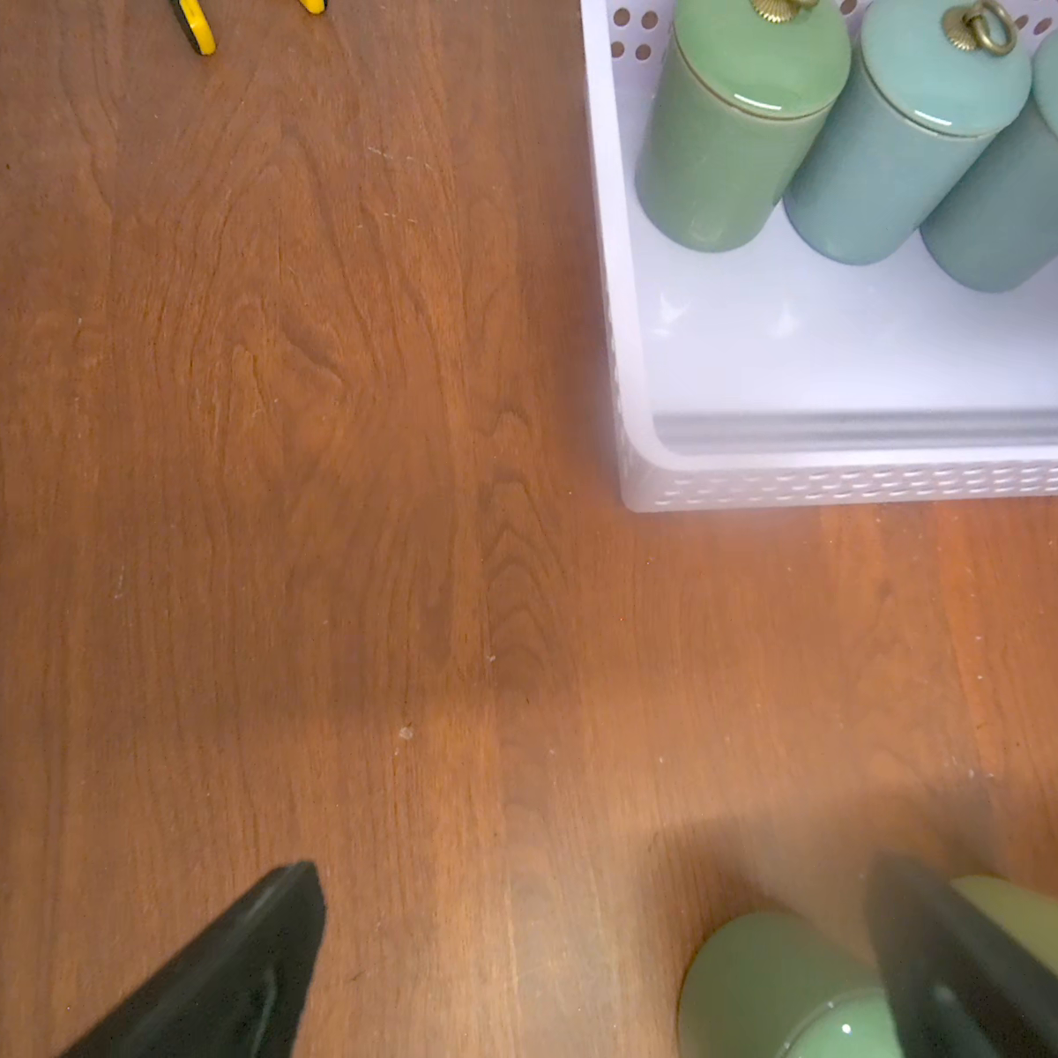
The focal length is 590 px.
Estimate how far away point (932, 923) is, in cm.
8.0
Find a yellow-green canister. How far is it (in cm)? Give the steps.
Position in the image: (756, 56)
Edge pixels: (655, 98), (814, 137)
Span in the image = √((814 − 655)² + (137 − 98)²) = 164 px
Real span ≈ 7.4 cm
Distance = focal length × real span / span in the image = 590 × 7.4 / 164 = 26.6 cm
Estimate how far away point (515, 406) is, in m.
0.288
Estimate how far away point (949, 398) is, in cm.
32.4
